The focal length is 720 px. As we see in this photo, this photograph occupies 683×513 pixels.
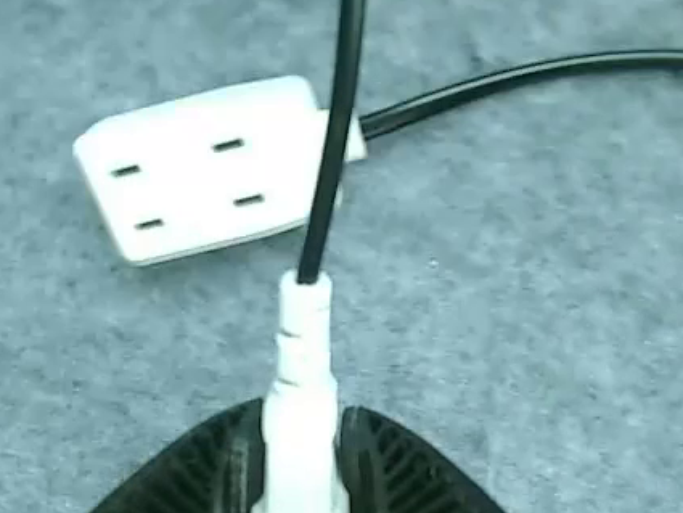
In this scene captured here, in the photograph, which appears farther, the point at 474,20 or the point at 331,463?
the point at 474,20

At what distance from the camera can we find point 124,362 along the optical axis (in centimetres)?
18.6

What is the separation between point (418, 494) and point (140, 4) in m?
0.11

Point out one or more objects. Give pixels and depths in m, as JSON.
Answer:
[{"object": "white two-prong plug", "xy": [301, 369], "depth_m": 0.120}, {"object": "white outlet socket", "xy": [204, 168], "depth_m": 0.146}]

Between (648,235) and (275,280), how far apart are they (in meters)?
0.09

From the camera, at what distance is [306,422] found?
0.12 m

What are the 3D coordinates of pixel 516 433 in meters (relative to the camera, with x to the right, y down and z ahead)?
(0.047, 0.048, 0.194)

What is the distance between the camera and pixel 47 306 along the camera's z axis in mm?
180

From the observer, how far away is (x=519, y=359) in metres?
0.18

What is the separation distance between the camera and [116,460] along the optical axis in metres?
0.20

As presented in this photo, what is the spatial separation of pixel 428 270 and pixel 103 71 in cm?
8.6

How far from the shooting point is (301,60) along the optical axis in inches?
6.21

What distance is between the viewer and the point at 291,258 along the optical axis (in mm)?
175

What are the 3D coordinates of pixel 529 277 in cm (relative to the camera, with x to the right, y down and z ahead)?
(4.6, 0.5, 17.7)

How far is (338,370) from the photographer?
0.19m

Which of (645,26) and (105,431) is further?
(105,431)

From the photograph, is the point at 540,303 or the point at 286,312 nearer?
the point at 286,312
